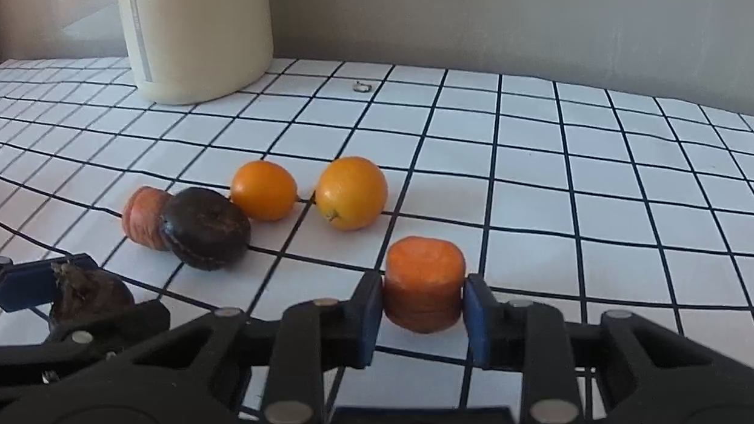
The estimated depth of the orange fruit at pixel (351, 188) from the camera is 20.8 centimeters.
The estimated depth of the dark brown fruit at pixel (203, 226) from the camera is 18.1 centimeters.
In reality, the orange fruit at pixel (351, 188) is 3.4 centimeters wide.
